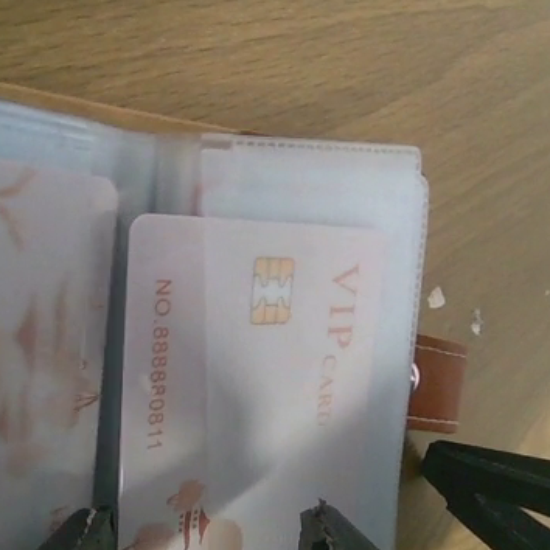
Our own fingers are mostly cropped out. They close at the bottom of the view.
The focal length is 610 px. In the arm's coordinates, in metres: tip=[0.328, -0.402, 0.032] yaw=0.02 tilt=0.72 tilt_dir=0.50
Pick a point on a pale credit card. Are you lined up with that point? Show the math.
Pale credit card: at (250, 320)
Going straight down, the gripper lands at: (184, 531)
Offset right in the picture ≈ 0.013 m
Offset up in the picture ≈ 0.034 m
Picture right, in the arm's axes = (cos(yaw), sin(yaw)) = (cos(0.02), sin(0.02)) = (1.000, 0.020)
Picture up, in the arm's axes = (-sin(yaw), cos(yaw)) = (-0.020, 1.000)
Move = offset right × picture right + offset up × picture up = 0.013 × (1.000, 0.020) + 0.034 × (-0.020, 1.000) = (0.012, 0.034) m
Target = tip + move = (0.328, -0.402) + (0.012, 0.034) = (0.340, -0.368) m
Distance to move = √(0.012² + 0.034²) = 0.036 m
Lined up (within 0.02 m)? 0.036 ≥ 0.02, so no
